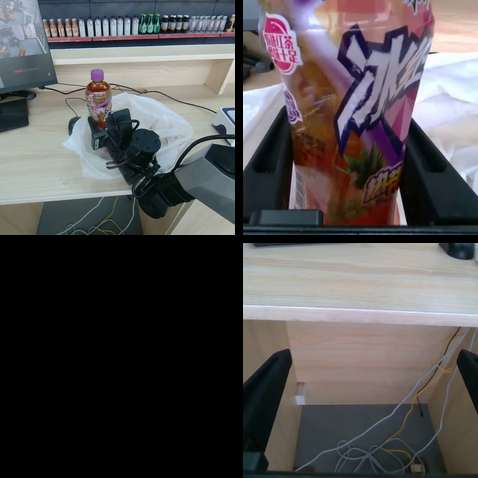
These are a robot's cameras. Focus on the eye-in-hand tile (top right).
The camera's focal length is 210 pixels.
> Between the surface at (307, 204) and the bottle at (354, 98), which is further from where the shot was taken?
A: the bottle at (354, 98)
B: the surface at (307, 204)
B
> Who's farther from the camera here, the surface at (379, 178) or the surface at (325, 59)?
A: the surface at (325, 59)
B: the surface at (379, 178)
B
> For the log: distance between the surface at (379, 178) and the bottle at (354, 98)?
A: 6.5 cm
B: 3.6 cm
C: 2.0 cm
B
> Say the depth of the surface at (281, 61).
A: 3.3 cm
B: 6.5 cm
B
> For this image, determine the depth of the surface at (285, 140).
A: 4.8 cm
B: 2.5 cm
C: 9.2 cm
C
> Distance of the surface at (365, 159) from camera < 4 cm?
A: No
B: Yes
A
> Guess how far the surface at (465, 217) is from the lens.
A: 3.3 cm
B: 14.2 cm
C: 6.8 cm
C
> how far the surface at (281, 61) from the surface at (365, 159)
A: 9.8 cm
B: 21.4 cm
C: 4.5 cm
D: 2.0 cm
C
